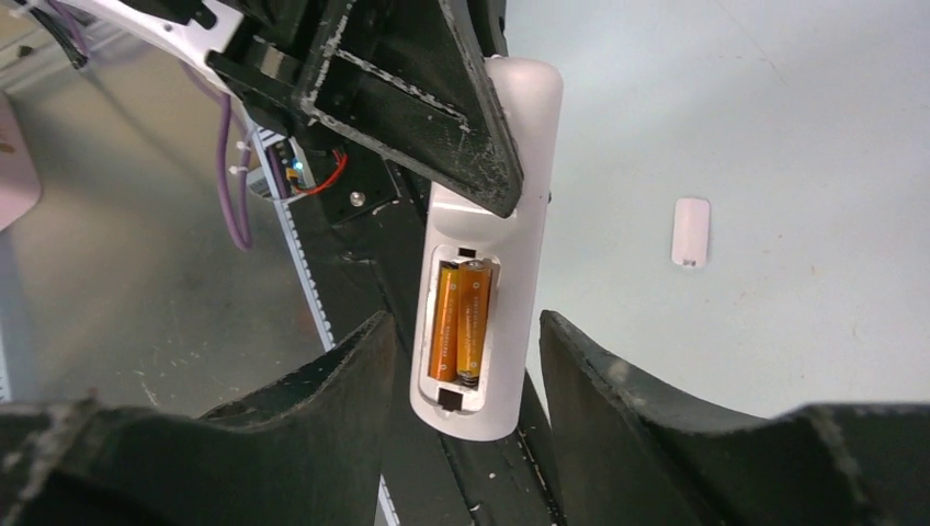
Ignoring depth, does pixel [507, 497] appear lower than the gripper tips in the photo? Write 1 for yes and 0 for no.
1.
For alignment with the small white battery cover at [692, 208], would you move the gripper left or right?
Confirmed: right.
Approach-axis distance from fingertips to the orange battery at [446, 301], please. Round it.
About 0.02 m.
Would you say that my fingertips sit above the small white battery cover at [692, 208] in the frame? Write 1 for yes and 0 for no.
0.
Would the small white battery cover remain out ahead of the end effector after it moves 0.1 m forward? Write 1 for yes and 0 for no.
1
